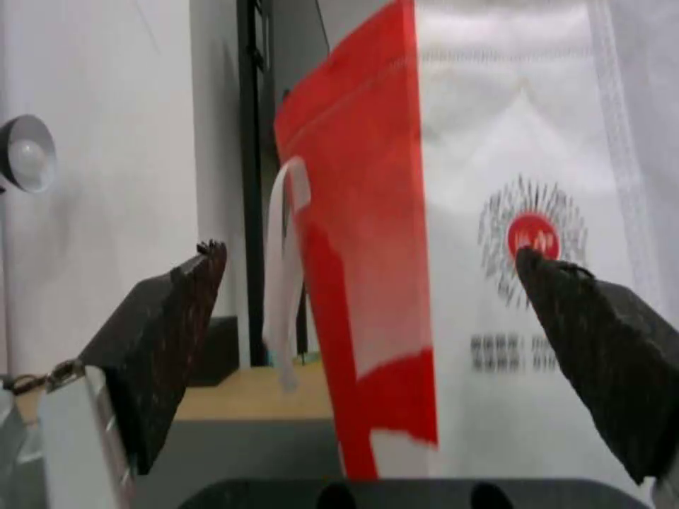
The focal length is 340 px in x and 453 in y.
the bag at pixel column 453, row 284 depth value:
154 millimetres.
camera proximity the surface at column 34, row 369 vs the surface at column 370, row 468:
The surface at column 370, row 468.
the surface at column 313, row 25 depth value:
1235 millimetres.
